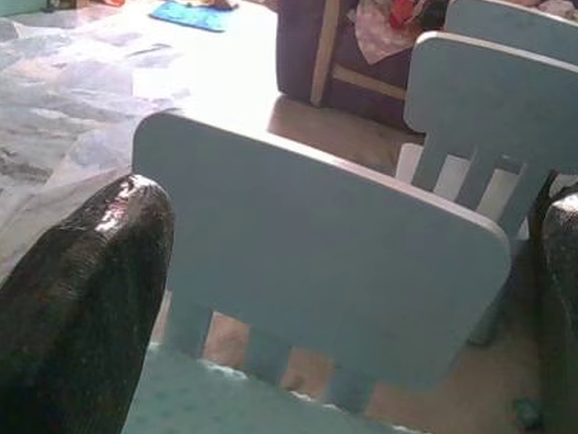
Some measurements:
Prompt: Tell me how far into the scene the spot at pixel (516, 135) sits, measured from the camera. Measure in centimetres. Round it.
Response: 102

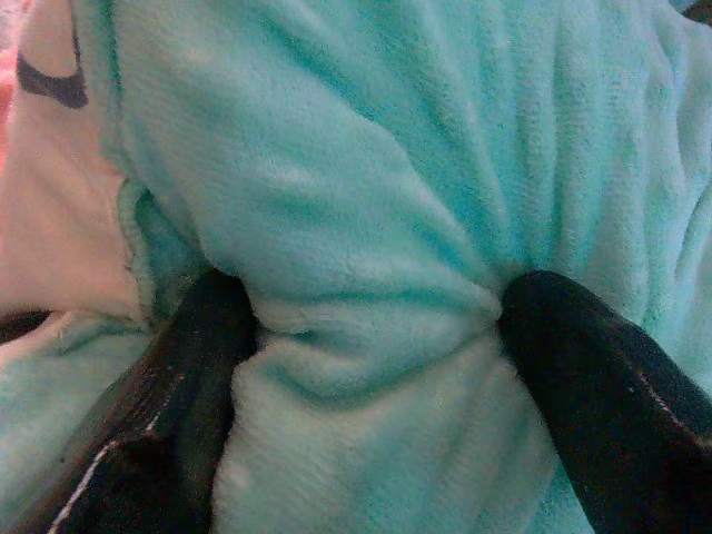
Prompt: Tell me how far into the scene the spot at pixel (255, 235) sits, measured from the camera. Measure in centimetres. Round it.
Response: 7

